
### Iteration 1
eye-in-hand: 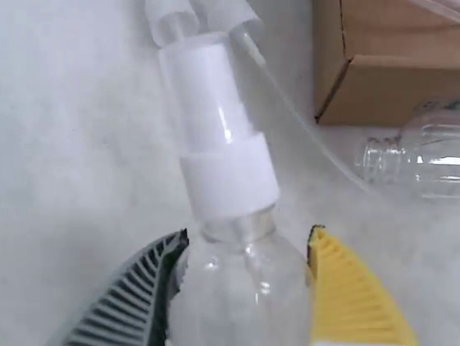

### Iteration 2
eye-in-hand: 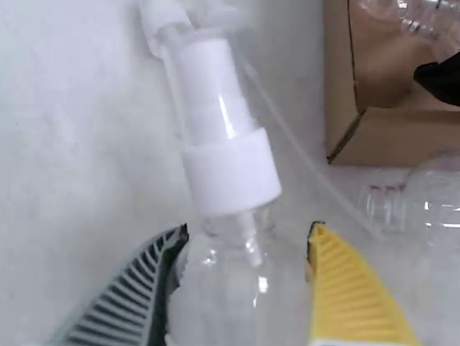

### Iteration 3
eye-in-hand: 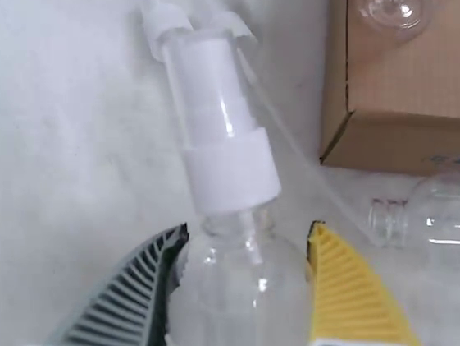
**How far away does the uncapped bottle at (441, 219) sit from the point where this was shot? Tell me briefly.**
16.7 centimetres from the camera.

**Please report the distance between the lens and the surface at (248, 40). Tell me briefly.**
It's about 19.9 centimetres away.

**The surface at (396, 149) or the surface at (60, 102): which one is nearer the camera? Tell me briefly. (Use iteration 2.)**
The surface at (396, 149) is closer.

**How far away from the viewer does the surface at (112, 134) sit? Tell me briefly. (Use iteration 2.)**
I'd say 18.8 centimetres.

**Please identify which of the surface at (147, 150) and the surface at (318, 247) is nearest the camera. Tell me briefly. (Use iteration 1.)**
Closer: the surface at (318, 247)

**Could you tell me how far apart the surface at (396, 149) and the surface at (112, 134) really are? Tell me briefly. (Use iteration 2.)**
It comes to 13.4 centimetres.

